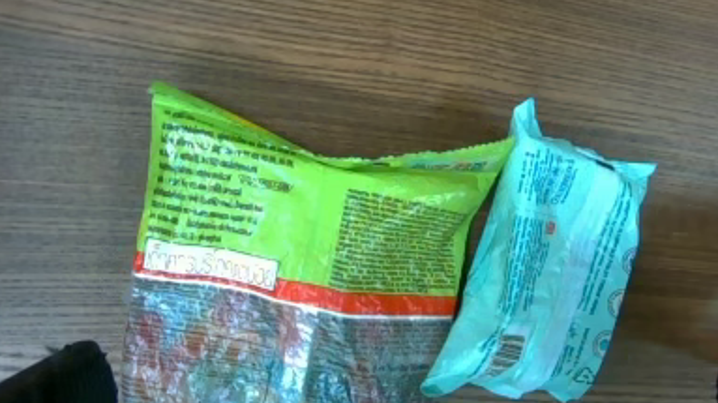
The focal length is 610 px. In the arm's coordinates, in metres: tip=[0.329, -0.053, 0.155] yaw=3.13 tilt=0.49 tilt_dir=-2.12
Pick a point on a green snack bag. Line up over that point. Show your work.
Green snack bag: pixel (299, 250)
Going straight down, the gripper lands at: (319, 235)
Error right in the picture ≈ -0.007 m
Error up in the picture ≈ -0.006 m
Picture right, in the arm's axes = (cos(yaw), sin(yaw)) = (cos(3.13), sin(3.13)) = (-1.000, 0.012)
Picture up, in the arm's axes = (-sin(yaw), cos(yaw)) = (-0.012, -1.000)
Move = error right × picture right + error up × picture up = -0.007 × (-1.000, 0.012) + (-0.006) × (-0.012, -1.000) = (0.007, 0.006) m
New position = tip + move = (0.329, -0.053) + (0.007, 0.006) = (0.336, -0.047) m
Length of the move = √(0.007² + 0.006²) = 0.009 m
Lined up already (within 0.02 m)? 0.009 < 0.02, so yes
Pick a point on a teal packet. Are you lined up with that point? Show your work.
Teal packet: pixel (550, 276)
Going straight down, the gripper lands at: (319, 235)
Error right in the picture ≈ 0.093 m
Error up in the picture ≈ -0.019 m
Picture right, in the arm's axes = (cos(yaw), sin(yaw)) = (cos(3.13), sin(3.13)) = (-1.000, 0.012)
Picture up, in the arm's axes = (-sin(yaw), cos(yaw)) = (-0.012, -1.000)
Move = error right × picture right + error up × picture up = 0.093 × (-1.000, 0.012) + (-0.019) × (-0.012, -1.000) = (-0.093, 0.020) m
New position = tip + move = (0.329, -0.053) + (-0.093, 0.020) = (0.236, -0.033) m
Length of the move = √((-0.093)² + 0.020²) = 0.095 m
Lined up (within 0.02 m)? 0.095 ≥ 0.02, so no
